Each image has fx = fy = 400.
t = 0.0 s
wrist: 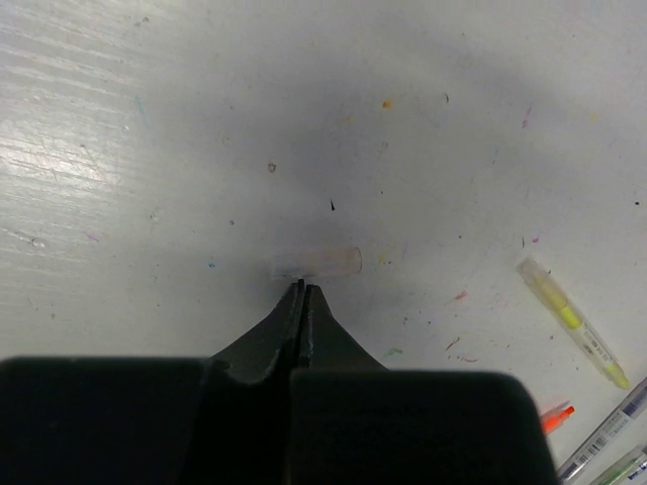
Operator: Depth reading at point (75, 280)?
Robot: 0.127 metres.
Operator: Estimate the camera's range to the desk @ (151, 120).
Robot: 0.114 metres.
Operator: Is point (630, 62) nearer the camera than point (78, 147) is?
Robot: No.
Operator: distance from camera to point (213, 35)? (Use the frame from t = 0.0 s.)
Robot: 0.109 metres.
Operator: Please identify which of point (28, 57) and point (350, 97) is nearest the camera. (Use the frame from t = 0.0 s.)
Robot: Point (28, 57).
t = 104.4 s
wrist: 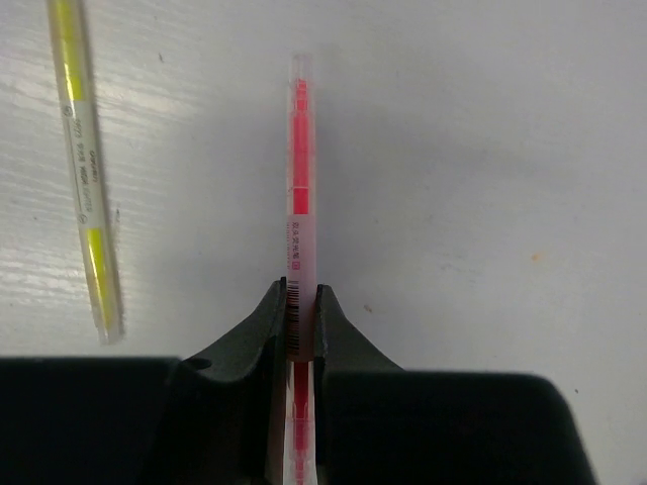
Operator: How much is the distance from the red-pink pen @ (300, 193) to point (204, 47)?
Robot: 0.079 metres.
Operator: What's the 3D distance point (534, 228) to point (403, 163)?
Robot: 0.094 metres.
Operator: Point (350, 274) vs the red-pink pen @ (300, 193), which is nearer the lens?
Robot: The red-pink pen @ (300, 193).
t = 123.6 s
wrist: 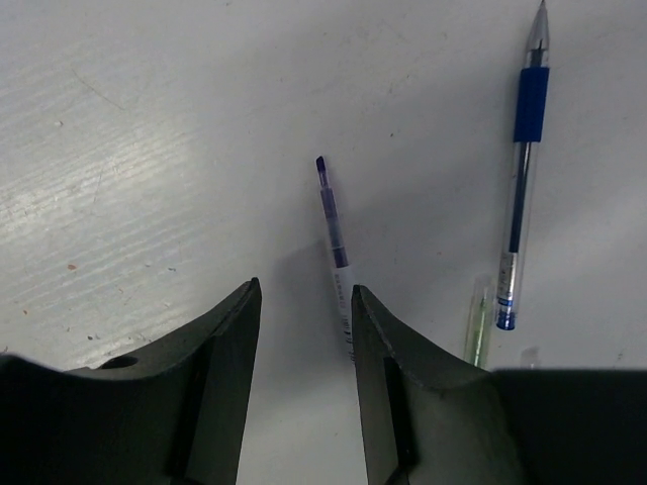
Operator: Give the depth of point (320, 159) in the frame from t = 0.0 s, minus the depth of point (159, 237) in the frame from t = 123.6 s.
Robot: -0.029 metres.
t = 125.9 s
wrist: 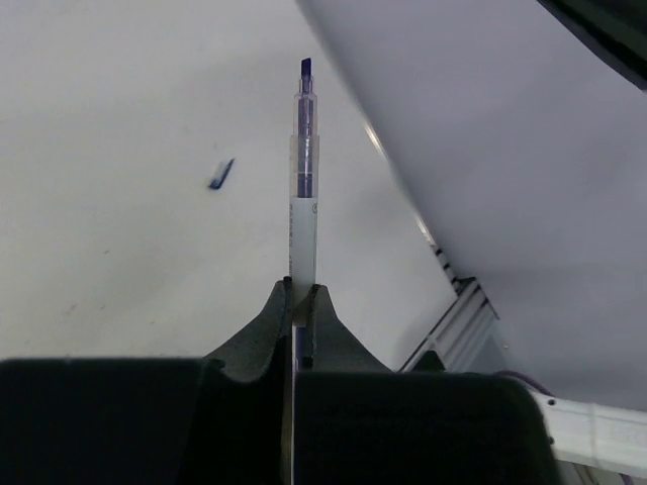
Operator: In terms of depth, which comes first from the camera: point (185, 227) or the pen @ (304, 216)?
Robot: The pen @ (304, 216).
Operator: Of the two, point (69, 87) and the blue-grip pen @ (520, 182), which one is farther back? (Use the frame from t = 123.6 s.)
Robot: The blue-grip pen @ (520, 182).
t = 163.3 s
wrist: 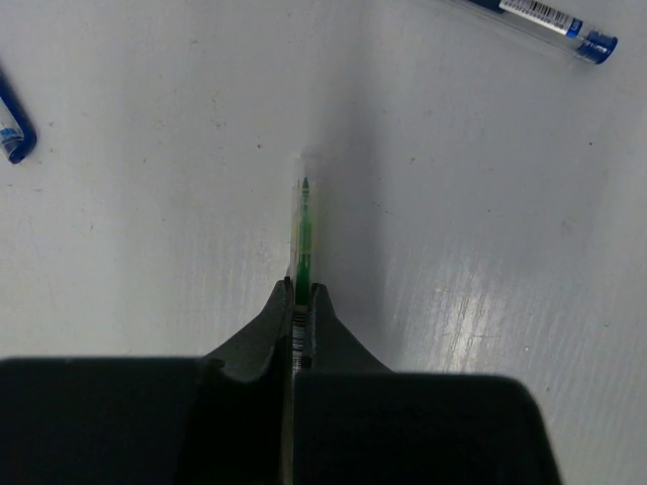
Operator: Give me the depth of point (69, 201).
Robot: 0.159 metres.
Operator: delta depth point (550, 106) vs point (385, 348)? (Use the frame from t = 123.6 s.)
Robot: 0.079 metres.
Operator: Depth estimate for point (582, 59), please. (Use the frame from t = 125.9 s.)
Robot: 0.477 metres.
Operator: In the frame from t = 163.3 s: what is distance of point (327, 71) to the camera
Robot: 0.136 metres.
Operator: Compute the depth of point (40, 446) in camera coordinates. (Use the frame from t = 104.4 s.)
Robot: 0.031 metres.
